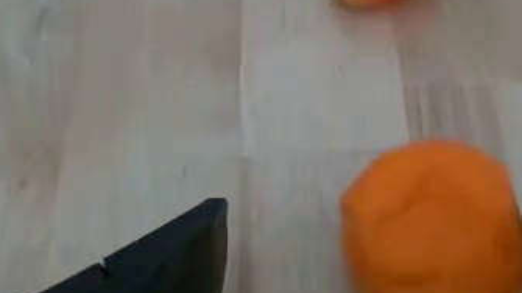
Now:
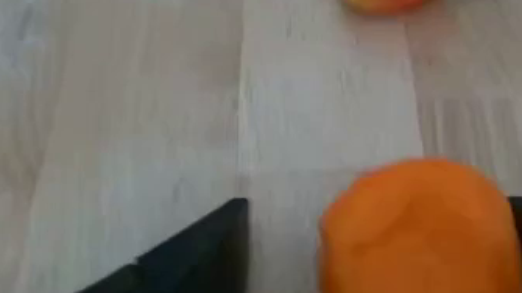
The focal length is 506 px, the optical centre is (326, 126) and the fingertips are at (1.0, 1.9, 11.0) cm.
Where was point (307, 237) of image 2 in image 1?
[306, 213]
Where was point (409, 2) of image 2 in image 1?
out of view
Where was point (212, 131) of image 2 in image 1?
[217, 120]
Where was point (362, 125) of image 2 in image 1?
[353, 111]
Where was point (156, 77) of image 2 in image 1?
[164, 70]
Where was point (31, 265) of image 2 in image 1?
[59, 248]
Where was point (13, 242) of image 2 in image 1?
[40, 227]
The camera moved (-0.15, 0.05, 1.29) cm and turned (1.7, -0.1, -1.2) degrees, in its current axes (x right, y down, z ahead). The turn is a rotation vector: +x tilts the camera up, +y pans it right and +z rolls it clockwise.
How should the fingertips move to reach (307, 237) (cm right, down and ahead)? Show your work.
Match in image 1: (306, 213)
Lens distortion: small
Without the rotation = (306, 213) rotated by (-1.7, 0.1, 1.2) degrees = (305, 228)
Shift in y = 228 - 237 = -9 px, too small to triangulate
Estimated depth ≈ 11.6 cm
Right of the camera = (x - centre x) × depth / focal length = (307 - 326) × 11.6 / 506 = -0.4 cm
Down from the camera = (y - centre y) × depth / focal length = (237 - 126) × 11.6 / 506 = 2.5 cm
Offset = (right, down, depth) - fingertips = (-0.4, 2.5, 11.6) - (1.0, 1.9, 11.0) = (-1.4, 0.6, 0.6) cm
Is that point where the fingertips would close? yes
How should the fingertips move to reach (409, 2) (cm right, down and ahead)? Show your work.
Match in image 1: out of view, so can't triangulate
Estimated depth ≈ 14.3 cm
Right of the camera = (x - centre x) × depth / focal length = (409 - 326) × 14.3 / 506 = 2.3 cm
Down from the camera = (y - centre y) × depth / focal length = (2 - 126) × 14.3 / 506 = -3.5 cm
Offset = (right, down, depth) - fingertips = (2.3, -3.5, 14.3) - (1.0, 1.9, 11.0) = (1.3, -5.4, 3.3) cm
Is that point where the fingertips would close? no
